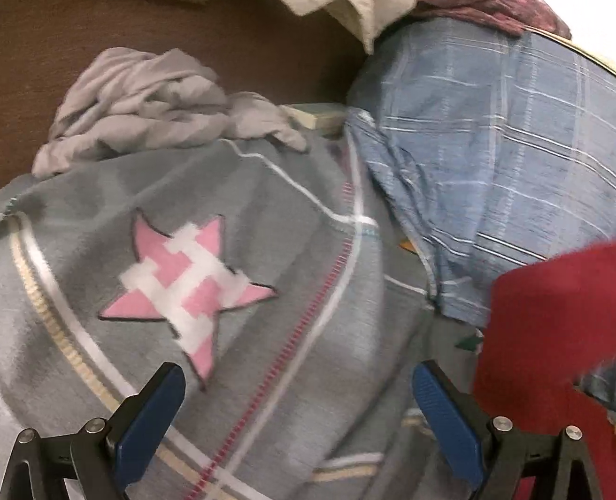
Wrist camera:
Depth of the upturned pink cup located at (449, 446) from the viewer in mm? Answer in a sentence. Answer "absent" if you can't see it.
absent
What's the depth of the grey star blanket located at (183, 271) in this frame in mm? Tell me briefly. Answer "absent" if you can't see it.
Roughly 120 mm from the viewpoint.
